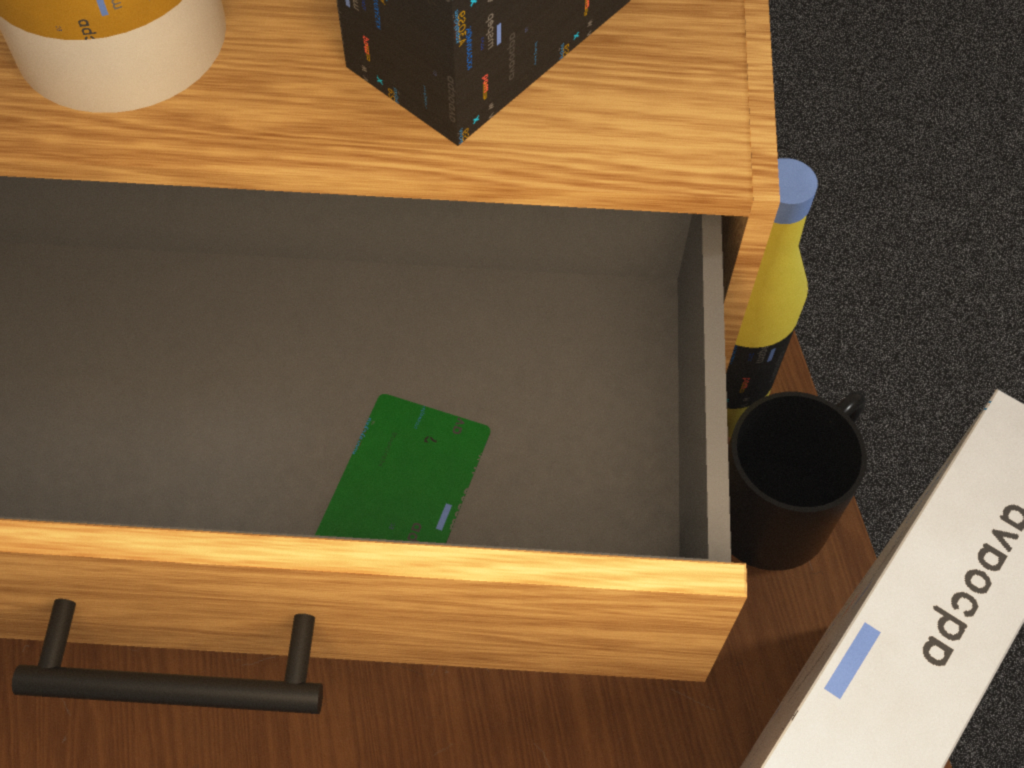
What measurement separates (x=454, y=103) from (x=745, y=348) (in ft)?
1.028

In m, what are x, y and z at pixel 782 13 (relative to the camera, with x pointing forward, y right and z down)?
(1.943, 0.422, -0.578)

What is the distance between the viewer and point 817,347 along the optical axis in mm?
1640

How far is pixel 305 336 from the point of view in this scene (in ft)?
1.906

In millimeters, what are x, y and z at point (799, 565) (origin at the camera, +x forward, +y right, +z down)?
(782, 181, 114)

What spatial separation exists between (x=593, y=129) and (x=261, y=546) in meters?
0.211

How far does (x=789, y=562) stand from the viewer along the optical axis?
0.771 metres

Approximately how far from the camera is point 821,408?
0.744 metres

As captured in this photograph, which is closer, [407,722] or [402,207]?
[402,207]

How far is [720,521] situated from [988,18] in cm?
174.8

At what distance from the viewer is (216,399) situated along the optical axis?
0.564 m

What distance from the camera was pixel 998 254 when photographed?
1.718 m

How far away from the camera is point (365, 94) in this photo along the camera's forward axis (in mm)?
509

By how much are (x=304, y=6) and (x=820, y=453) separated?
16.82 inches

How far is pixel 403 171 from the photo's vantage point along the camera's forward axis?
19.25 inches

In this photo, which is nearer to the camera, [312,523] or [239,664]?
[312,523]

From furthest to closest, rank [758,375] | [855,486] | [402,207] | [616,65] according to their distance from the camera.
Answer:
[758,375] > [855,486] > [402,207] > [616,65]
